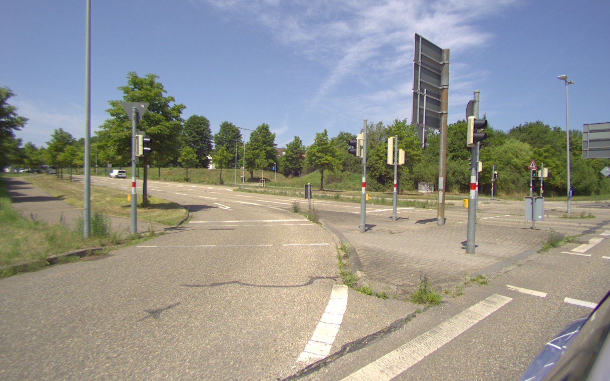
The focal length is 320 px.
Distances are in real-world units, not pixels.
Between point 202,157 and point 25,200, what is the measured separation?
5645 centimetres

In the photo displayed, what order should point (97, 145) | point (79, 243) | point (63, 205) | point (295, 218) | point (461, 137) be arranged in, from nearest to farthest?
point (79, 243)
point (295, 218)
point (97, 145)
point (63, 205)
point (461, 137)

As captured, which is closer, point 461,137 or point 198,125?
point 461,137

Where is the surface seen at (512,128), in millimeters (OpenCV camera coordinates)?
(45300, -12900, 69728)

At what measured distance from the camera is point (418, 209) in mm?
18896

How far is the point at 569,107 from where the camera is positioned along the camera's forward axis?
17476 mm

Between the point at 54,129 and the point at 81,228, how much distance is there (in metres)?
58.6

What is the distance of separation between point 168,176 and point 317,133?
157ft

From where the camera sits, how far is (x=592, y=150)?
2568 centimetres

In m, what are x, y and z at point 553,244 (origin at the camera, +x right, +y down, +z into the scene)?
(6.29, 1.32, 8.13)

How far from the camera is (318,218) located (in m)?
12.9

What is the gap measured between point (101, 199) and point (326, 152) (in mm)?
26999

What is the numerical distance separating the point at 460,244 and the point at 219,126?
72.5 metres

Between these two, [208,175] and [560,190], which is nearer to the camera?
[560,190]

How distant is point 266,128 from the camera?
70.9m

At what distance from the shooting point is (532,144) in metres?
51.1

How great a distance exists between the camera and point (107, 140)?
1647 cm

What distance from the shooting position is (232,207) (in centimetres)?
1997

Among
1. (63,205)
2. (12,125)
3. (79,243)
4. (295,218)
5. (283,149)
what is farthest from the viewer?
(283,149)

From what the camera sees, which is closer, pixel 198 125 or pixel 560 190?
pixel 560 190

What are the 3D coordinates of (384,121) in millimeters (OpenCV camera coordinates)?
(14783, -12227, 59058)

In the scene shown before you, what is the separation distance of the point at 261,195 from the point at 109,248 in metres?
22.8

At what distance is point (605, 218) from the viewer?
15197 millimetres
